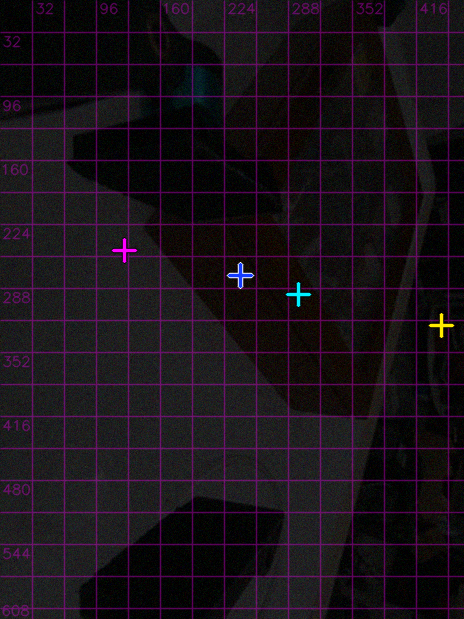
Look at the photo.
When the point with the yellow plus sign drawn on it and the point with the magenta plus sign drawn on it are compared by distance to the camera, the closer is the point with the magenta plus sign drawn on it.
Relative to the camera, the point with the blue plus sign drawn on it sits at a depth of 9 in.
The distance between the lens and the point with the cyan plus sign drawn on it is 9 in.
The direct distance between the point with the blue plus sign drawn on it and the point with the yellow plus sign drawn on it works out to 110 in.
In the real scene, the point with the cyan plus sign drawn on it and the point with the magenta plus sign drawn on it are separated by 4 in, point to point.
